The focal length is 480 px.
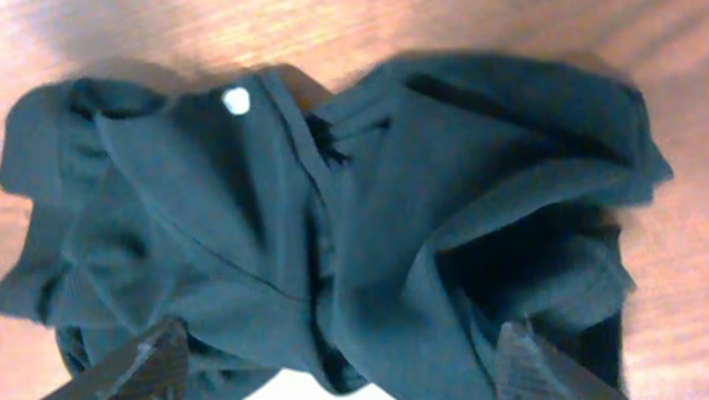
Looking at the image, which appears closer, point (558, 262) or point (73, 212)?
point (558, 262)

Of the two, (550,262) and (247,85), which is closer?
(550,262)

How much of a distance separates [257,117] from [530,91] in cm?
16.0

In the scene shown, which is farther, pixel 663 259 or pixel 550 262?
pixel 663 259

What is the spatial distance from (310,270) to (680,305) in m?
0.193

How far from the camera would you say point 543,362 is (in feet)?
0.252

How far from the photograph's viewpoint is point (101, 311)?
29.7cm

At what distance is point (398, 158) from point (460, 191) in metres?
0.034

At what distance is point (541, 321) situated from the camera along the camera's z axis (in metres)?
0.213

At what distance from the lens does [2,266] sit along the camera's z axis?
38.8 centimetres

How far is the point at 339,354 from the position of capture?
261 millimetres

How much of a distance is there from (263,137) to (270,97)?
0.089ft

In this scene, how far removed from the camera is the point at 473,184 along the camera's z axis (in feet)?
0.756

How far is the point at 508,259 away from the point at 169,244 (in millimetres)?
199

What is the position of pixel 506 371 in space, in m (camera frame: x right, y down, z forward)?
(0.029, 0.033, 0.092)

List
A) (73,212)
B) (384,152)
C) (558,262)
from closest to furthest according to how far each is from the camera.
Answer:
(558,262) → (384,152) → (73,212)

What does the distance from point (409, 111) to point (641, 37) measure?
13.9 cm

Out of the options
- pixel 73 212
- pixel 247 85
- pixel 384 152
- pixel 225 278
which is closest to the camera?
pixel 384 152

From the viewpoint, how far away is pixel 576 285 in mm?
208

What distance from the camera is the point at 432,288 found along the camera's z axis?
8.14 inches

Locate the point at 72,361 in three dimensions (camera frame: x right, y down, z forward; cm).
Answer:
(-19.3, 11.0, 32.0)

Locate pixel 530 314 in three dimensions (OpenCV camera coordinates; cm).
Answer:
(7.7, 5.0, 21.0)

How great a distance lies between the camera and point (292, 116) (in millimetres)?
282
